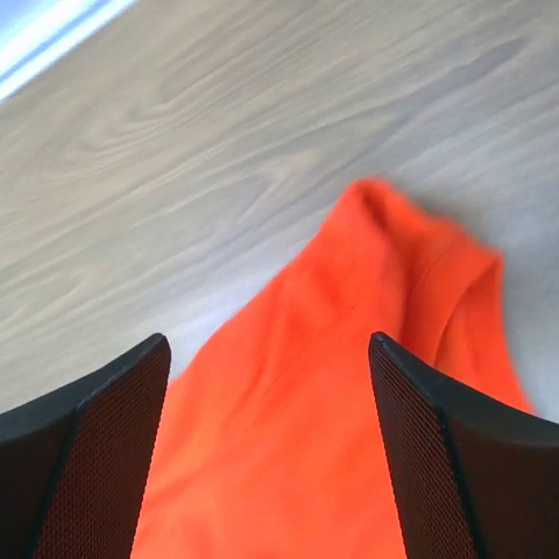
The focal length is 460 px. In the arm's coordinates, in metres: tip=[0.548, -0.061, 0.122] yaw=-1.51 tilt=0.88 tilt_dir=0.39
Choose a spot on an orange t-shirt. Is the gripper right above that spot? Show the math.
Orange t-shirt: pixel (270, 466)
Spot straight below the gripper: (340, 309)
Error right in the image ~ -0.042 m
Error up in the image ~ -0.093 m
Image right, in the arm's axes = (cos(yaw), sin(yaw)) = (cos(-1.51), sin(-1.51)) = (0.061, -0.998)
Image up, in the arm's axes = (-sin(yaw), cos(yaw)) = (0.998, 0.061)
Move = error right * image right + error up * image up = -0.042 * (0.061, -0.998) + (-0.093) * (0.998, 0.061) = (-0.095, 0.036) m
Target = tip + move = (0.548, -0.061) + (-0.095, 0.036) = (0.453, -0.025) m
Length of the move = sqrt((-0.095)**2 + 0.036**2) = 0.102 m
Lined up (within 0.02 m)? 0.102 >= 0.02, so no
